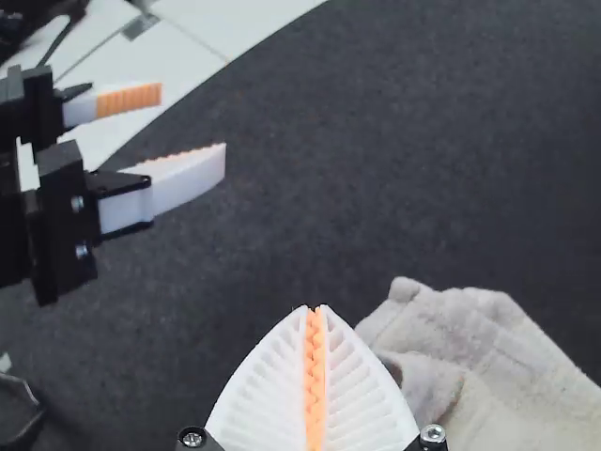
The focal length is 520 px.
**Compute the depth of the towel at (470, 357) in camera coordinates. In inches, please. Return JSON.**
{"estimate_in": 9.6}

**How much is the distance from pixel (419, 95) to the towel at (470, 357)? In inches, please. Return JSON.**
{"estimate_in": 8.3}

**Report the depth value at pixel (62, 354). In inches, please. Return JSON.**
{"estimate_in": 12.9}

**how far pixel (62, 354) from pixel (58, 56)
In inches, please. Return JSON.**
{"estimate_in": 17.7}

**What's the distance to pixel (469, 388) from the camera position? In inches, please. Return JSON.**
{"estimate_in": 9.3}

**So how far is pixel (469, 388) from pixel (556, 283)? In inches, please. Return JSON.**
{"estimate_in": 3.5}

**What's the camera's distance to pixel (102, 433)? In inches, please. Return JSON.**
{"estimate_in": 11.4}

